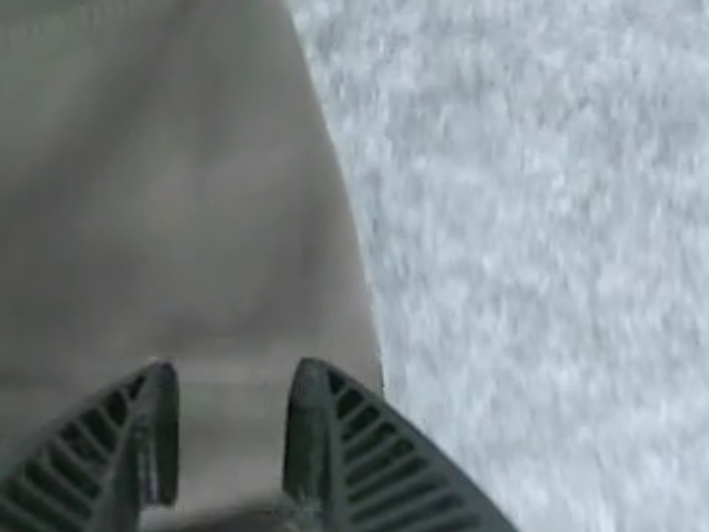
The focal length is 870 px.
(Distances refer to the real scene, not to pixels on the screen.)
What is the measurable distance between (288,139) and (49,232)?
5.2 centimetres

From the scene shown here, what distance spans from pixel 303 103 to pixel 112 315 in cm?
5.8

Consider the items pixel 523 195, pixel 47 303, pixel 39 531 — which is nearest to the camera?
pixel 39 531

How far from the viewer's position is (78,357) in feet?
0.535

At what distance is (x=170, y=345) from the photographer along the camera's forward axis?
0.167 metres

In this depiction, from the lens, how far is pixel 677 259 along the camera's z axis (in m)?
0.190

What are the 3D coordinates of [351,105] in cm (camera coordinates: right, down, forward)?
(-0.1, -3.4, 18.2)

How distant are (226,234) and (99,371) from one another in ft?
0.120

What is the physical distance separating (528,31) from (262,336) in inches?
3.35

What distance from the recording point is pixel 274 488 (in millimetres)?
163

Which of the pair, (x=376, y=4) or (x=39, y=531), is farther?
(x=376, y=4)

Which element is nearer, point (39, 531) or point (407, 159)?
point (39, 531)

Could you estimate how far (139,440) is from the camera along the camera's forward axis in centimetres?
11.1

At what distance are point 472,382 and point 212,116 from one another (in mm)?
76

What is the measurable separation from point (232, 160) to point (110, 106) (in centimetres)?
2.7

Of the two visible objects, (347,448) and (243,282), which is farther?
(243,282)

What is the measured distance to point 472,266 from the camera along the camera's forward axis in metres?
0.184

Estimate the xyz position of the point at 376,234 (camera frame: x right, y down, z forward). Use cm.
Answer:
(0.5, -0.7, 18.2)

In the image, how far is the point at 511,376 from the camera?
18.4 cm

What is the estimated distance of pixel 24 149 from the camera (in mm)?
170

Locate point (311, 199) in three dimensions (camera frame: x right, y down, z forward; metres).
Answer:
(-0.009, -0.014, 0.179)

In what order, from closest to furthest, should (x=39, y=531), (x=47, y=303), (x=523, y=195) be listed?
(x=39, y=531), (x=47, y=303), (x=523, y=195)

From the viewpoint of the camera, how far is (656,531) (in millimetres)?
187
